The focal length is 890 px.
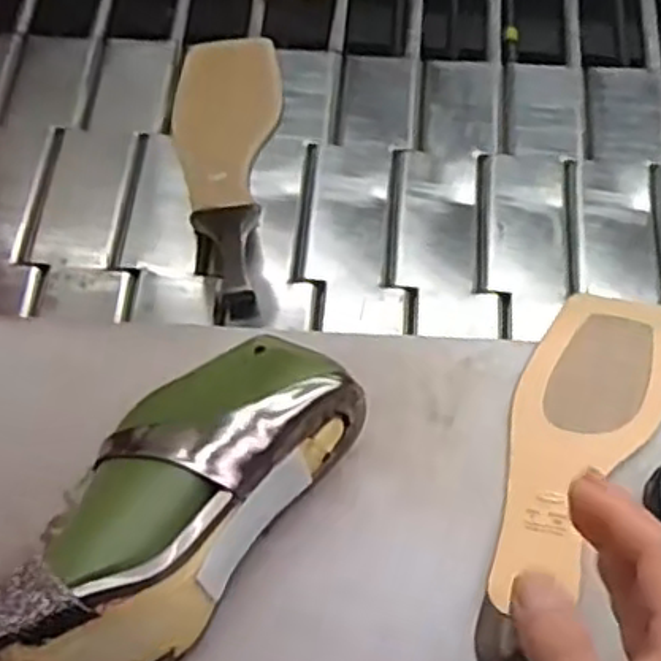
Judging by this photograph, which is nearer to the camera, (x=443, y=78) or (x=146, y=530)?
(x=146, y=530)

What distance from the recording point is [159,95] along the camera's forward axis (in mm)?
732

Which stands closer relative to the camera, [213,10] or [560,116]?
[560,116]

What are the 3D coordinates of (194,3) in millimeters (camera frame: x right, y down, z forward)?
(-112, -264, 793)

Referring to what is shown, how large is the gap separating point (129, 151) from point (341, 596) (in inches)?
15.77

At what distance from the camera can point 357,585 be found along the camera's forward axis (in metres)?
0.459

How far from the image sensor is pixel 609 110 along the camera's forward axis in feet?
2.373

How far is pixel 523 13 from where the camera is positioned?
1.142 m

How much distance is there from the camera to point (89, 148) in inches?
27.64

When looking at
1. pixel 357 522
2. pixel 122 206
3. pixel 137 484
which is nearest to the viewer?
pixel 137 484

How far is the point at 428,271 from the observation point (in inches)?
25.16

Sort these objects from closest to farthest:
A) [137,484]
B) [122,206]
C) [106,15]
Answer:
[137,484], [122,206], [106,15]

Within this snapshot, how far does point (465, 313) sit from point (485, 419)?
0.126 m

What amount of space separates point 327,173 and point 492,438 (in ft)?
0.891

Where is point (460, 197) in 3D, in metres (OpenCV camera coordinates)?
(0.096, -0.094, 0.680)

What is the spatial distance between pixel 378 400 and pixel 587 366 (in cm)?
12.6

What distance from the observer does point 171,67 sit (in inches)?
29.39

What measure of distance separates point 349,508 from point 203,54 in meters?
0.413

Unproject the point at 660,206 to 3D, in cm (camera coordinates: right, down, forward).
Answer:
(24.4, -8.8, 67.7)

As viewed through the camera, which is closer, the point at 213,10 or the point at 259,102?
the point at 259,102

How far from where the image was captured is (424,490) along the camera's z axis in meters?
0.486

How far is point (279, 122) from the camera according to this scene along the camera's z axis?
0.708 metres

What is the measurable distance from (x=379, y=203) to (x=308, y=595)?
322 millimetres
